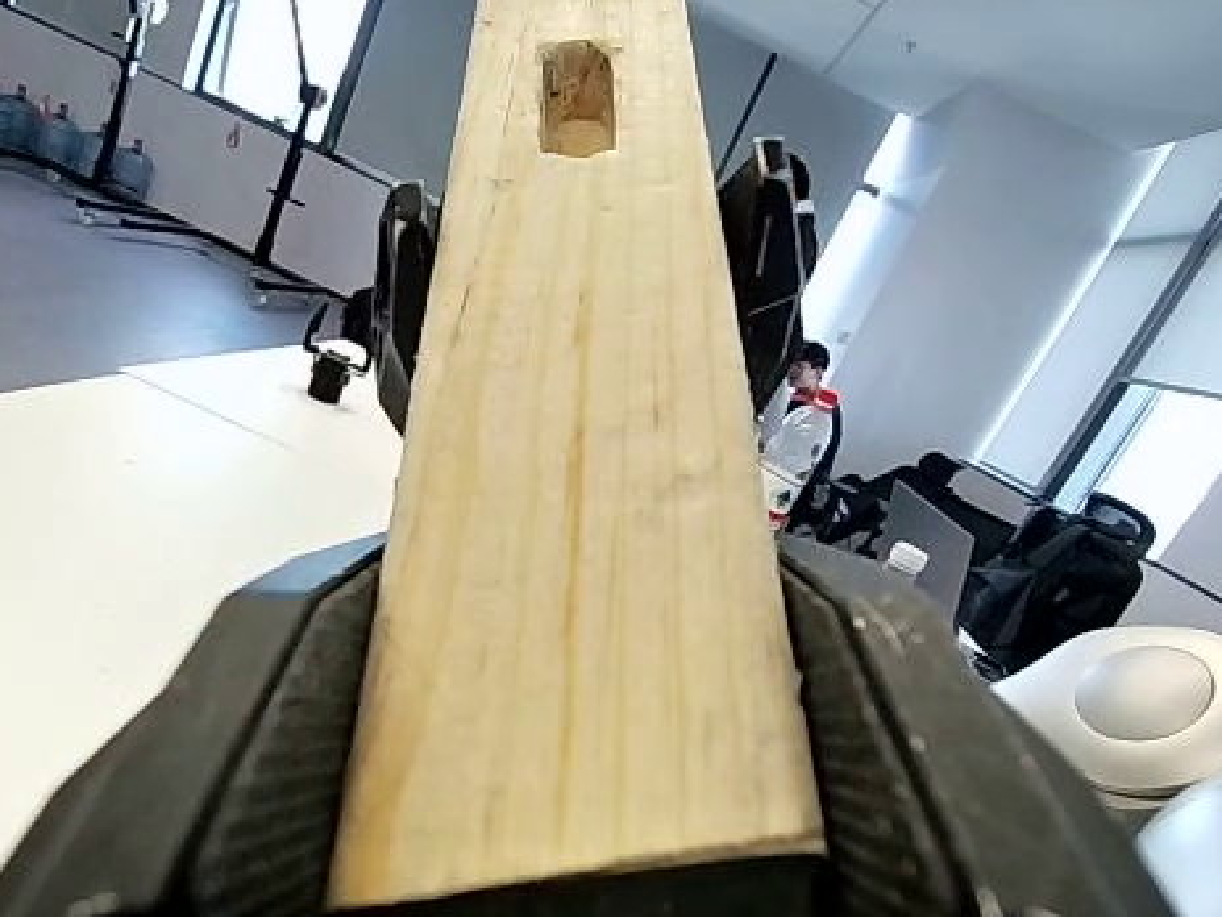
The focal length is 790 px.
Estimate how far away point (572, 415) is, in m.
0.09
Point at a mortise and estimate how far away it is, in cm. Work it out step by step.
Pixel: (578, 98)
Opposite edges: (541, 98), (614, 98)
Span in pixels = 614 - 541 = 73 px
True span ≈ 1.3 cm
Distance from the camera = focal length · true span / span in pixels = 790 · 1.3 / 73 = 14.1 cm
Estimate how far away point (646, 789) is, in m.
0.07
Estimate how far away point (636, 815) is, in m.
0.07
